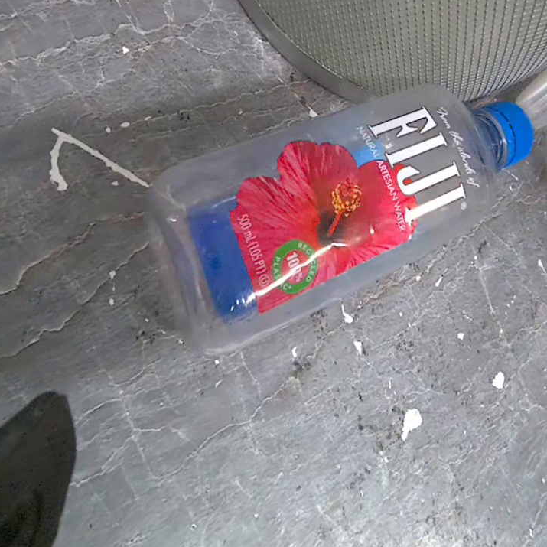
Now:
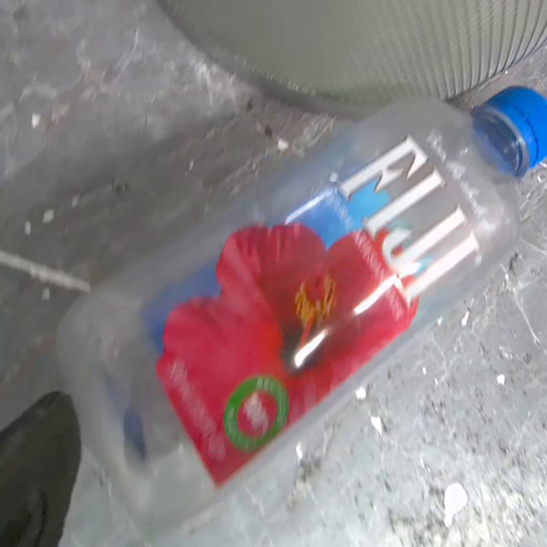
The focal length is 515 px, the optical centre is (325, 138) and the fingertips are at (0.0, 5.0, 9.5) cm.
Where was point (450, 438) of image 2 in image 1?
[415, 372]
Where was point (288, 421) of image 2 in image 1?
[315, 279]
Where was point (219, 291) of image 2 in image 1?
[278, 176]
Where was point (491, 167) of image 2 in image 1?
[480, 151]
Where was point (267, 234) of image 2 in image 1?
[316, 147]
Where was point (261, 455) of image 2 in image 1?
[292, 301]
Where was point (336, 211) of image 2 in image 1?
[366, 143]
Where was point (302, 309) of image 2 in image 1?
[336, 203]
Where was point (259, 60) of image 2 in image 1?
[304, 41]
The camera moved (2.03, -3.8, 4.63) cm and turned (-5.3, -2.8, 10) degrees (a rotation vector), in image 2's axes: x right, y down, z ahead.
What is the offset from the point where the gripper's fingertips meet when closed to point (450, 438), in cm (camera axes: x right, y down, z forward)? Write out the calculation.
Match in image 1: (415, 372)
Lens distortion: small
Corrected for the turn = (415, 372) rotated by (5.3, 2.8, -10) degrees = (472, 299)
Parallax in y = 299 - 438 = -139 px
Pixels from centre = 299 - 138 = 161 px
Depth = (focal length * move down - pixels from centre * move ahead) / parallax = (515 * (-3.8) - 161 * 4.63) / (-139) = (-1957 - 745.43) / (-139) = -2702.43 / (-139) = 19.4 cm
Right of the camera: about 4.7 cm
Down from the camera: about 10.6 cm
From the fingertips = (right, down, depth) - fingertips = (4.7, 10.6, 19.4) - (0.0, 5.0, 9.5) = (4.7, 5.6, 9.9) cm
Between the fingers? no
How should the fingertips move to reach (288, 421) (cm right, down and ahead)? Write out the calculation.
Match in image 1: (315, 279)
Lens distortion: small
Corrected for the turn = (315, 279) rotated by (5.3, 2.8, -10) degrees = (360, 227)
Parallax in y = 227 - 421 = -194 px
Pixels from centre = 227 - 138 = 89 px
Depth = (focal length * move down - pixels from centre * move ahead) / parallax = (515 * (-3.8) - 89 * 4.63) / (-194) = (-1957 - 412.07) / (-194) = -2369.07 / (-194) = 12.2 cm
Right of the camera: about -0.9 cm
Down from the camera: about 6.3 cm
From the fingertips = (right, down, depth) - fingertips = (-0.9, 6.3, 12.2) - (0.0, 5.0, 9.5) = (-0.9, 1.3, 2.7) cm
Between the fingers? no
